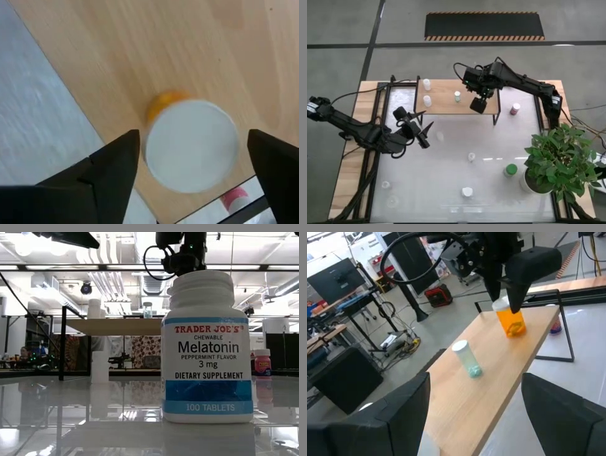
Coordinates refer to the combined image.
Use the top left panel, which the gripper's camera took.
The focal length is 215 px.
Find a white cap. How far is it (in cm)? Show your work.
Location: (161, 151)
Opposite edges: (188, 193), (193, 99)
Span in the image = √((193 − 188)² + (193 − 99)²) = 94 px
Actual span ≈ 4.9 cm
Depth = focal length × actual span ÷ span in the image = 215 × 4.9 ÷ 94 = 11.2 cm
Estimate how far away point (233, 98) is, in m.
0.175
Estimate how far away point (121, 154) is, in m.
0.079
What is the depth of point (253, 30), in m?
0.169
